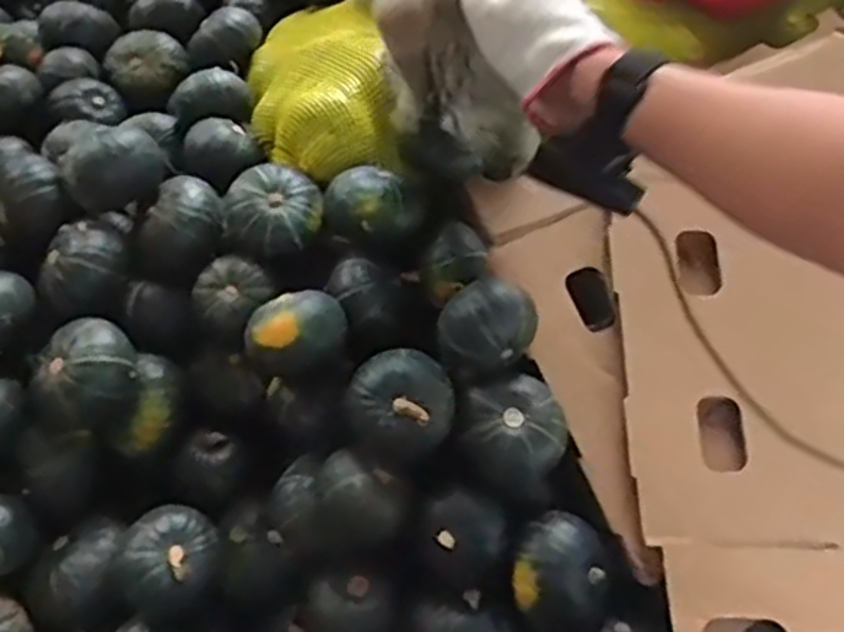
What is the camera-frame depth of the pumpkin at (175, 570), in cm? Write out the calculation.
Opposite edges: (168, 505), (168, 621)
Physical size parallel to the image plane ≈ 9.0 cm
Size in the image = 621 - 505 = 116 px
Focal length ≈ 850 px
Distance = focal length × physical size / size in the image = 850 × 9.0 / 116 = 65.9 cm
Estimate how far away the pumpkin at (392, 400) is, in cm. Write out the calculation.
Opposite edges: (402, 348), (403, 467)
Physical size parallel to the image plane ≈ 9.1 cm
Size in the image = √((403 - 402)² + (467 - 348)²) = 119 px
Distance = focal length × physical size / size in the image = 850 × 9.1 / 119 = 65.0 cm
